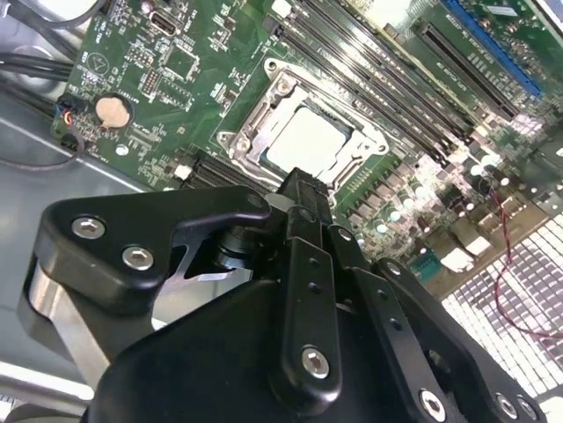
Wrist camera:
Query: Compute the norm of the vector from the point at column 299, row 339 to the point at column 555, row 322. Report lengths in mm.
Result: about 305 mm
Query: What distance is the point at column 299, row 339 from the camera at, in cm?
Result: about 6.7 cm
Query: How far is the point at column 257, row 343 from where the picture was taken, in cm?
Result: about 7.1 cm
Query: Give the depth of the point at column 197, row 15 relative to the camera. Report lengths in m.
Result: about 0.196 m
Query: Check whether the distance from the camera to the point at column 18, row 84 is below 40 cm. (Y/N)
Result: Y
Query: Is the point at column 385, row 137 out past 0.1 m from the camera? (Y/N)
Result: Y
